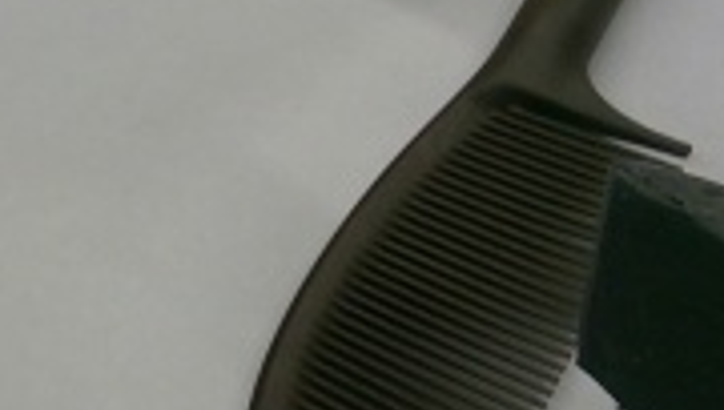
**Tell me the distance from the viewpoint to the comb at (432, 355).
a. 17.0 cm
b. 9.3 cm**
a

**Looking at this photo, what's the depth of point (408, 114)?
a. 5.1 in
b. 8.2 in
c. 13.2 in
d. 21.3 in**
b

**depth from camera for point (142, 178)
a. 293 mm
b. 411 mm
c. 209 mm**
c

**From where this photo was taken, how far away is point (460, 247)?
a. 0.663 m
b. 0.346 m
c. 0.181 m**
c

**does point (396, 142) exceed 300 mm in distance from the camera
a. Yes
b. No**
b

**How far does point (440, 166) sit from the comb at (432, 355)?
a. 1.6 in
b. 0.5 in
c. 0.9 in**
a

